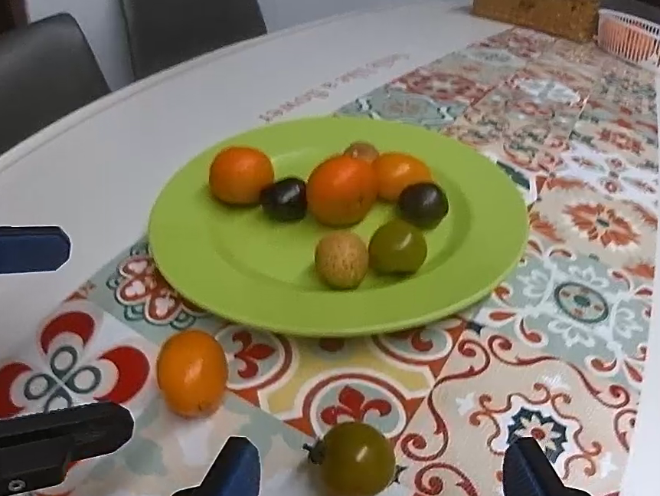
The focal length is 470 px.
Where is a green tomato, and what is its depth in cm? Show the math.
Pixel: (355, 458)
Edge pixels: (322, 478), (390, 443)
Apparent size = sqrt((390 - 322)^2 + (478 - 443)^2) = 76 px
Physical size: about 2.6 cm
Distance from the camera = focal length * physical size / apparent size = 470 * 2.6 / 76 = 16.1 cm
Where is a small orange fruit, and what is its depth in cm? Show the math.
Pixel: (342, 188)
Edge pixels: (306, 191), (377, 191)
Apparent size = 377 - 306 = 71 px
Physical size: about 3.8 cm
Distance from the camera = focal length * physical size / apparent size = 470 * 3.8 / 71 = 25.2 cm
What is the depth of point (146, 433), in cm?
17.2
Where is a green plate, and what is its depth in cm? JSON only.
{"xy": [244, 267], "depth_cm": 23.0}
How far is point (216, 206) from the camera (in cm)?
26.6
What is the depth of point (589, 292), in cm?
24.1
